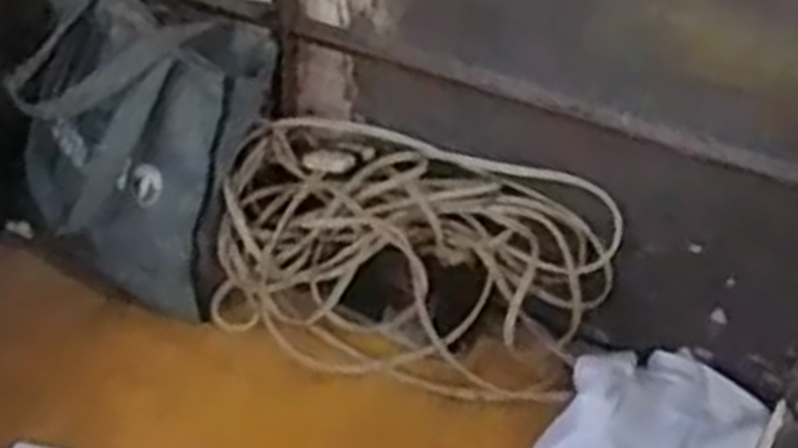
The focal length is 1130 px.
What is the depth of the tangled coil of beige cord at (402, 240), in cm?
104.5
